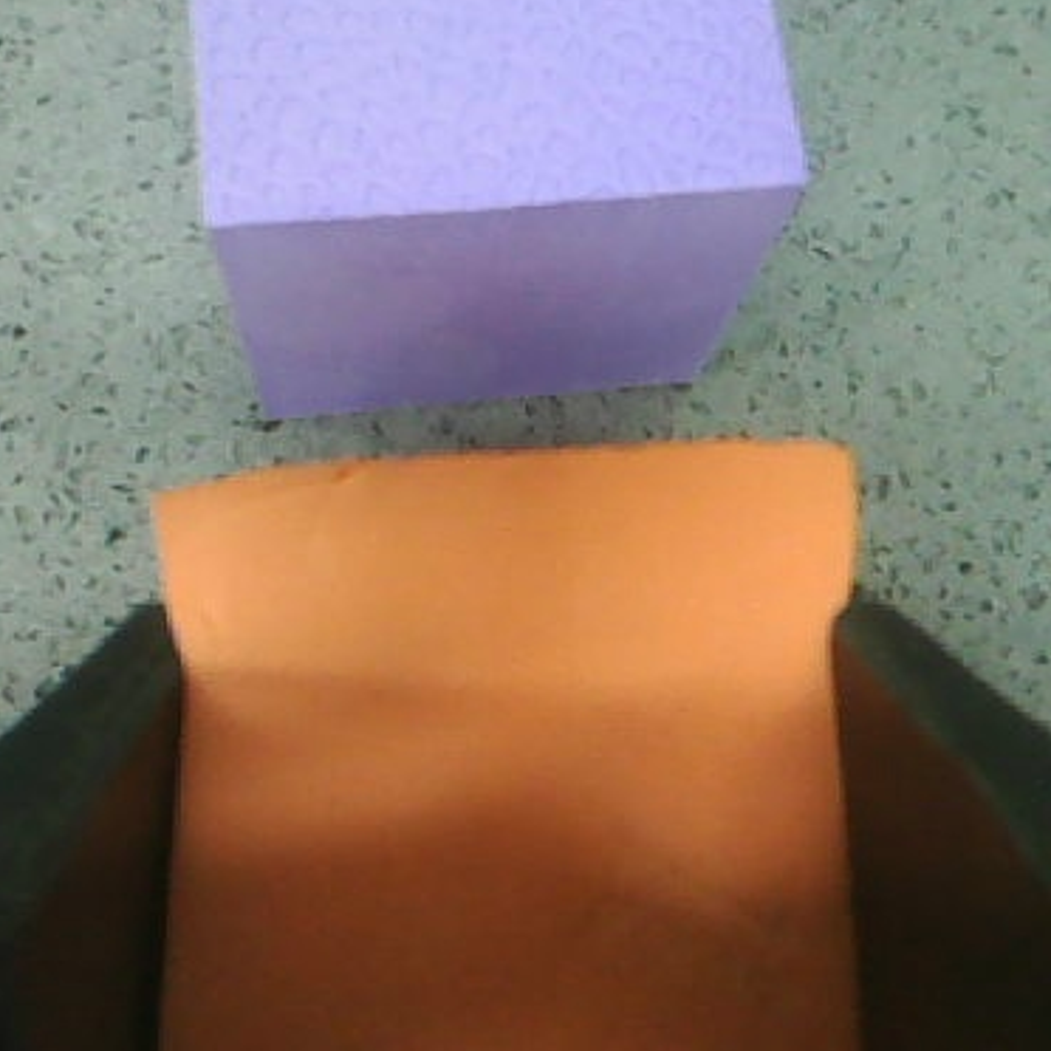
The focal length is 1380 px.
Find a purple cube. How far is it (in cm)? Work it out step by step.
Pixel: (501, 131)
Endpoints: (200, 91), (780, 54)
Apparent span = sqrt((780 - 200)^2 + (91 - 54)^2) = 581 px
True span: about 5.9 cm
Depth = focal length * true span / apparent span = 1380 * 5.9 / 581 = 14.0 cm
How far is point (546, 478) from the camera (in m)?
0.111
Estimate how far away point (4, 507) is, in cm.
18.1
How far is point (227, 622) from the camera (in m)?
0.107
